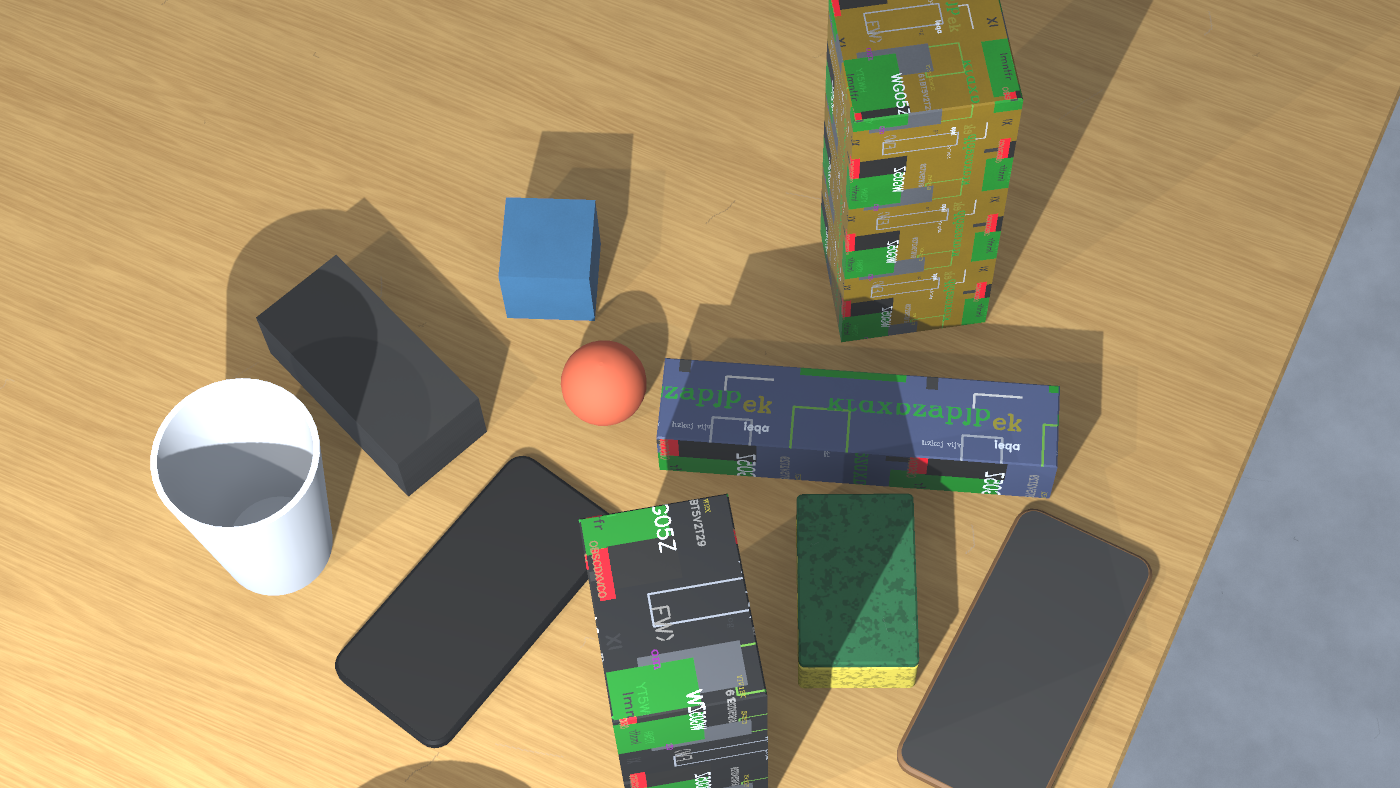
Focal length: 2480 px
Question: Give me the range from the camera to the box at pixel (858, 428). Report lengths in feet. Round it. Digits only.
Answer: 4

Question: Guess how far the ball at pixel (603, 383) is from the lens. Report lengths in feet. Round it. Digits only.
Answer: 4

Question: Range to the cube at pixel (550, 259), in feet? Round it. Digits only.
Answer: 4

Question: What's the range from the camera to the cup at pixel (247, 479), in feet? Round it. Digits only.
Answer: 4

